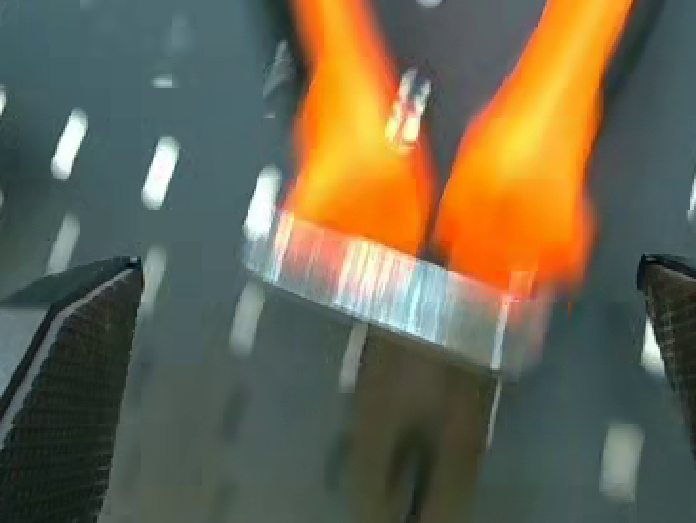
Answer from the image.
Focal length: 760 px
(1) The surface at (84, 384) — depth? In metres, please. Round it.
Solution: About 0.08 meters
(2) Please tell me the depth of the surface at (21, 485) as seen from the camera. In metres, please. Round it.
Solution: About 0.07 meters
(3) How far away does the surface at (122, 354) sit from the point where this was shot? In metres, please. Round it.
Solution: About 0.10 meters
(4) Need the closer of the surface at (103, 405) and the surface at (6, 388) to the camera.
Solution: The surface at (6, 388)
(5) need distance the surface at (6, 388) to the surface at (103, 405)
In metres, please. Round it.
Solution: About 0.02 meters
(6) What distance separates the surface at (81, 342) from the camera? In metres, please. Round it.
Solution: About 0.08 meters
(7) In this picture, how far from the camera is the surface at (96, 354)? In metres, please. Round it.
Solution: About 0.09 meters
